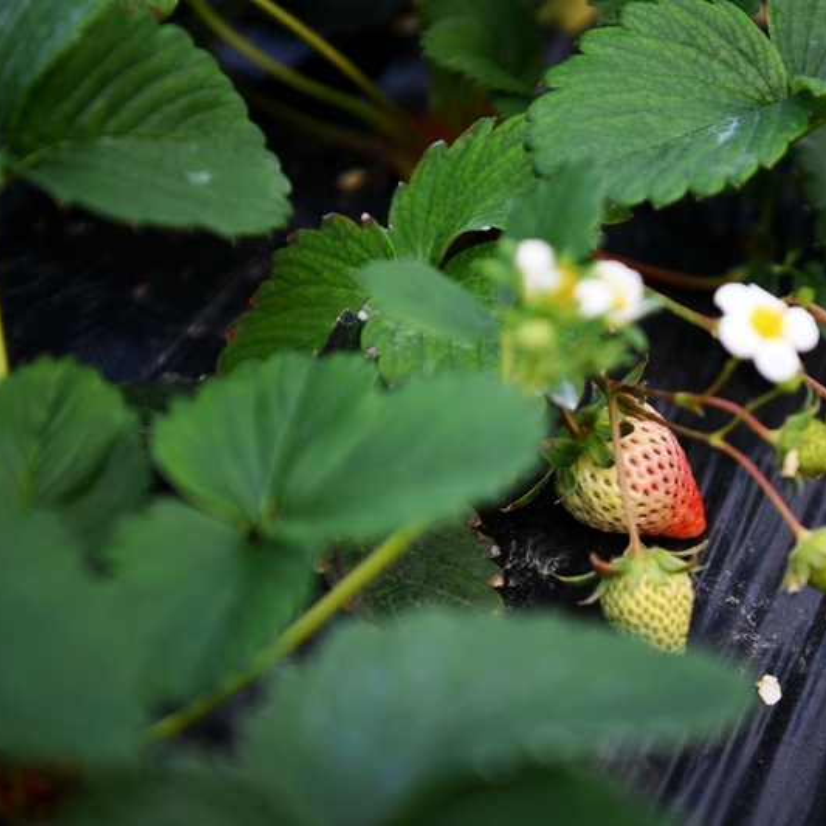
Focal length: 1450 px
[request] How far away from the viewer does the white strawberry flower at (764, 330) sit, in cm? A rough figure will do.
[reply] About 31 cm
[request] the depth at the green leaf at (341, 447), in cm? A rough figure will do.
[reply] About 26 cm
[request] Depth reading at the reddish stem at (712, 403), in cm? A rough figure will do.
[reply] About 32 cm
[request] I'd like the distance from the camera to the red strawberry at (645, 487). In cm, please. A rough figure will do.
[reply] About 35 cm
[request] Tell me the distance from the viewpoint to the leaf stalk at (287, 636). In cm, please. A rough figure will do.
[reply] About 27 cm
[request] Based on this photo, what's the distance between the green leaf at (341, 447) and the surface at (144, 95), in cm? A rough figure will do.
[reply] About 10 cm
